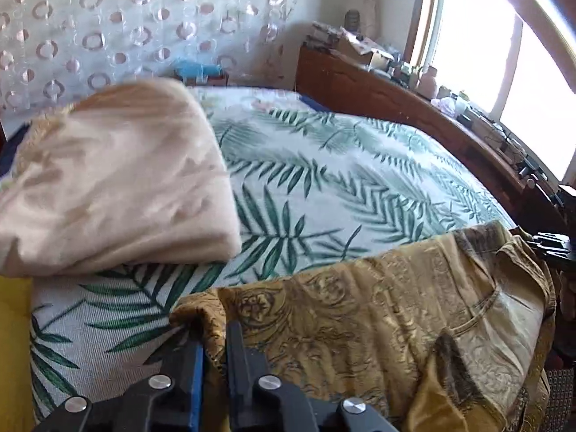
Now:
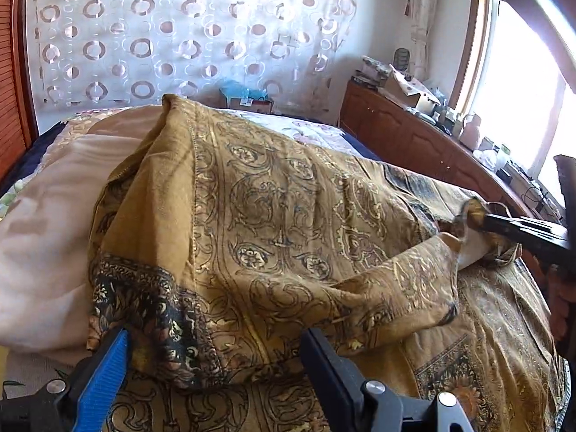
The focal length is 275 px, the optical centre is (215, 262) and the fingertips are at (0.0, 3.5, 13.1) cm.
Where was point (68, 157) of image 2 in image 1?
[61, 129]
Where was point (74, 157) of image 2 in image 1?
[67, 128]
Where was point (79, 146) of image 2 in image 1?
[67, 120]
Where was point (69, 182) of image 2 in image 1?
[71, 143]
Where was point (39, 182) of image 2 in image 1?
[41, 149]
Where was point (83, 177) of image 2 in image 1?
[84, 141]
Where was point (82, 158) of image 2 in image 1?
[75, 127]
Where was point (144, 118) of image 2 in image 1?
[121, 93]
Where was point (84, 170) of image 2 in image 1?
[84, 136]
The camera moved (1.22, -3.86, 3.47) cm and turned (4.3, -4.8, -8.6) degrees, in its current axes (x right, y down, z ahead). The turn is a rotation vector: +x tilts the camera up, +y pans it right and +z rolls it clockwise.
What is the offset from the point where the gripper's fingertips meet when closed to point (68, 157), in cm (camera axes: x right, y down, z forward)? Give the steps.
Match in image 1: (61, 129)
Lens distortion: too large to triangulate
Depth: about 17.4 cm
Right of the camera: about -11.0 cm
Down from the camera: about -7.9 cm
Offset = (right, down, depth) - fingertips = (-11.0, -7.9, 17.4) - (0.0, 3.5, 13.1) = (-11.0, -11.4, 4.3) cm
Between the fingers? no
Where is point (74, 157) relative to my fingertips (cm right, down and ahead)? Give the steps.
Match in image 1: (67, 128)
Lens distortion: too large to triangulate
Depth: about 17.5 cm
Right of the camera: about -10.5 cm
Down from the camera: about -7.9 cm
Offset = (right, down, depth) - fingertips = (-10.5, -7.9, 17.5) - (0.0, 3.5, 13.1) = (-10.5, -11.4, 4.4) cm
Between the fingers? no
